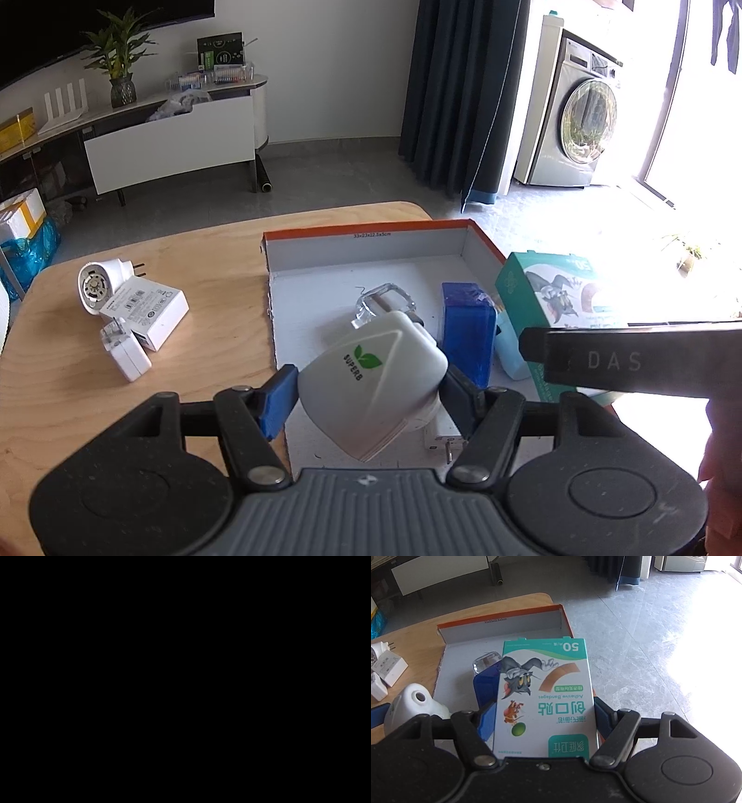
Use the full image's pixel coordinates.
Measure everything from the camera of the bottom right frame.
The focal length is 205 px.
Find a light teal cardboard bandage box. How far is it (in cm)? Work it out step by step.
Pixel: (543, 699)
Edge pixels: (497, 696), (593, 698)
Span in the image = √((593 − 497)² + (698 − 696)²) = 96 px
Real span ≈ 6.3 cm
Depth = focal length × real span / span in the image = 205 × 6.3 / 96 = 13.5 cm
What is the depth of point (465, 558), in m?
1.041
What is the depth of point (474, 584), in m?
1.405
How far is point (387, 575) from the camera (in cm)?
121.2
